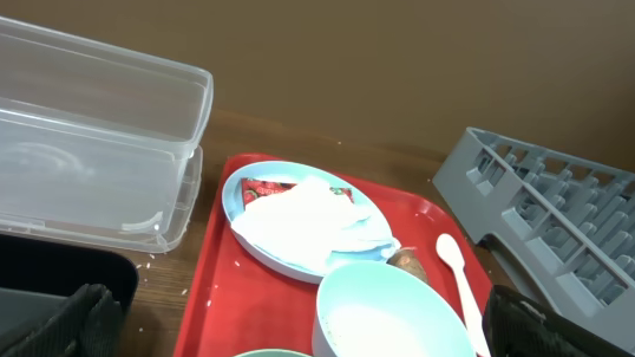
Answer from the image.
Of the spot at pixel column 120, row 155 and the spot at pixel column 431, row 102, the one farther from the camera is the spot at pixel column 431, row 102.
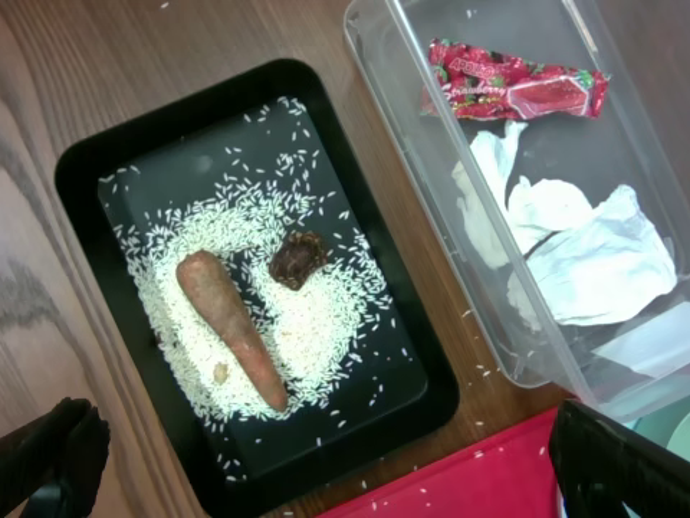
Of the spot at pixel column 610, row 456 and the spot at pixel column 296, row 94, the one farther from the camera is the spot at pixel column 296, row 94.
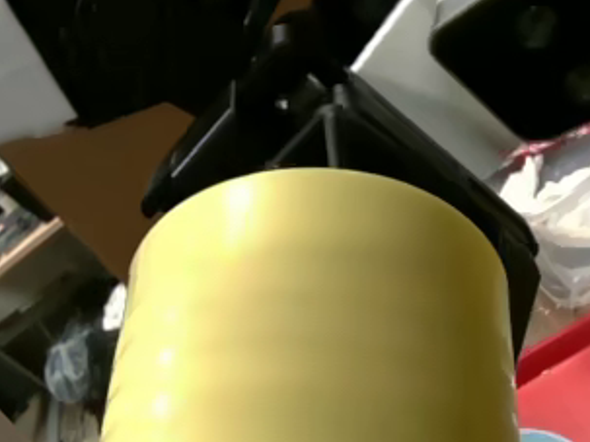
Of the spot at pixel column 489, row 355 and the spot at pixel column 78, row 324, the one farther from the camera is the spot at pixel column 78, row 324.
